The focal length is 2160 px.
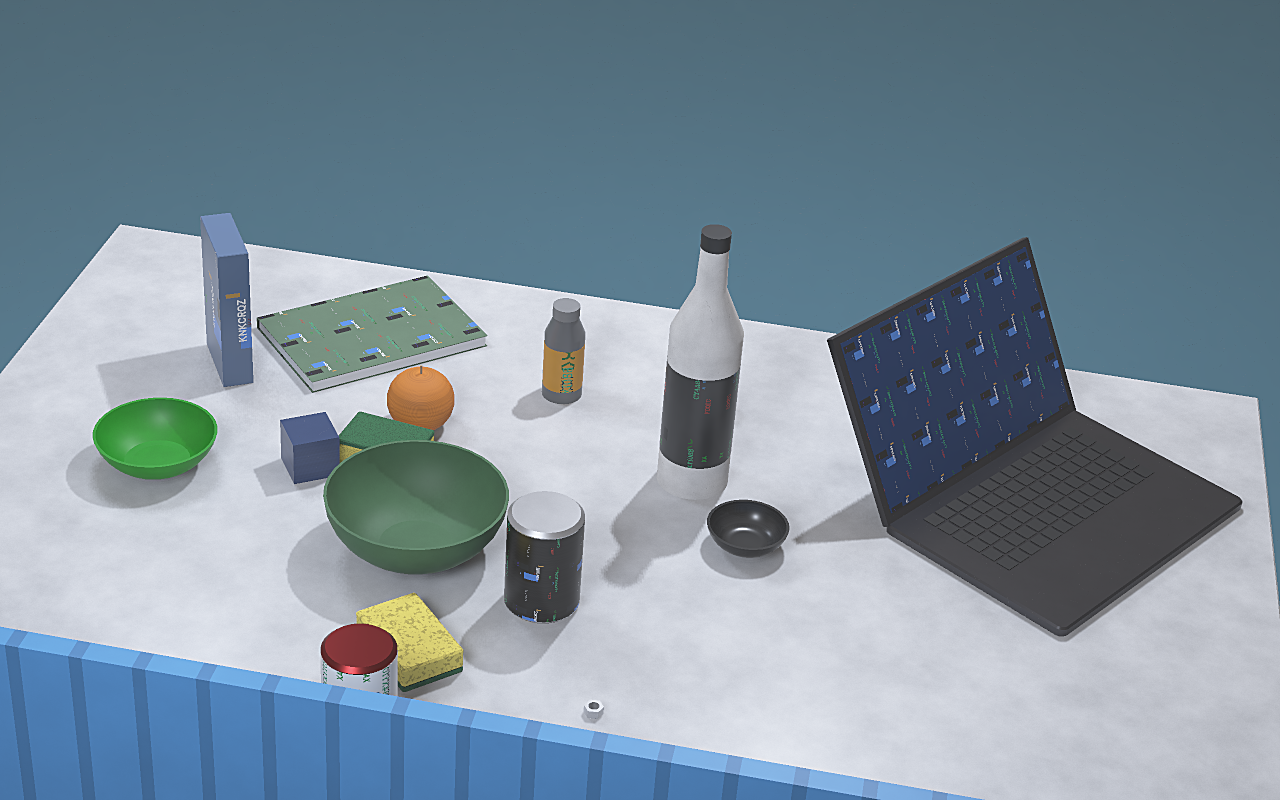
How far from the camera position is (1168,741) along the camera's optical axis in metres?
2.00

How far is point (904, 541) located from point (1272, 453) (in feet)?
5.22

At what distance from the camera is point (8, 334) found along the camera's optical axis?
365.2cm

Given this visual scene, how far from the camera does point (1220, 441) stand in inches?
95.57

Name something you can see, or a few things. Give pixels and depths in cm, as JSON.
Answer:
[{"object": "bowl", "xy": [155, 437], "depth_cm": 228.6}, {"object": "bottle", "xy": [563, 353], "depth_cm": 236.4}]

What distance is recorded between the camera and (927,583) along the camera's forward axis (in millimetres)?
2177

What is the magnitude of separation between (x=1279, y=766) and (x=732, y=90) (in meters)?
2.85

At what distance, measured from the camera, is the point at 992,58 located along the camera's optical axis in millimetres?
4857

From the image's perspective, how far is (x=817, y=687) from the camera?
6.674ft

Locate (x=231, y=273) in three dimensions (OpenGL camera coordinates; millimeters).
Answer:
(-436, 135, -2308)

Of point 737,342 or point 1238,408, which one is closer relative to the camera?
point 737,342

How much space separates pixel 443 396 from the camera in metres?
2.31

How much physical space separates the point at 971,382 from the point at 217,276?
816 millimetres

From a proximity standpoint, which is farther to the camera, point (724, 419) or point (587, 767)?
point (724, 419)

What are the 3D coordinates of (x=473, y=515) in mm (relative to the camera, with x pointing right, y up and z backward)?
(-169, -117, -2192)

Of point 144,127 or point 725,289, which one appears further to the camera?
point 144,127

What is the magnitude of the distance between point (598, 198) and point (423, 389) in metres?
1.94

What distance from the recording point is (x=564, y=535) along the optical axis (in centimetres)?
202.8
